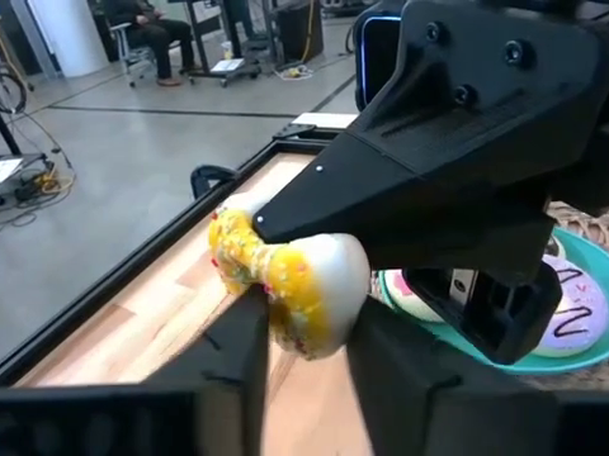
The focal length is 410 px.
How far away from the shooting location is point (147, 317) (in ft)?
1.482

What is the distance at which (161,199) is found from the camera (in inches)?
92.92

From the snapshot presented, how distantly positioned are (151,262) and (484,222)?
494 mm

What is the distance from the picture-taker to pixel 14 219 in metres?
2.374

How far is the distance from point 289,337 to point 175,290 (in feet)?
1.383

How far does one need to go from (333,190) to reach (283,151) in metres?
0.661

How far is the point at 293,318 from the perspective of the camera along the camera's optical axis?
0.302ft

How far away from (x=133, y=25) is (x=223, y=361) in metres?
4.438

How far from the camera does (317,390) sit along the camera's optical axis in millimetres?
352

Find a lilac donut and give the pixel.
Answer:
(569, 310)

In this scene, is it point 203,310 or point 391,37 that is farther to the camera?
point 203,310

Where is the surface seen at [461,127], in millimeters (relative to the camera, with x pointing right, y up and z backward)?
(38, 24, -102)

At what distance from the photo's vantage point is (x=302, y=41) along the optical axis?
3950 mm

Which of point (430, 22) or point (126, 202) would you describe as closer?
point (430, 22)

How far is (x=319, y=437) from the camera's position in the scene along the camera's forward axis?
31.7 centimetres

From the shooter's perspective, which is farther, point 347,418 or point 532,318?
point 347,418

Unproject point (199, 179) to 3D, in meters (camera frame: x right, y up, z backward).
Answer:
(-0.168, 0.078, -0.647)

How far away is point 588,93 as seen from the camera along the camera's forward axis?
0.303 feet
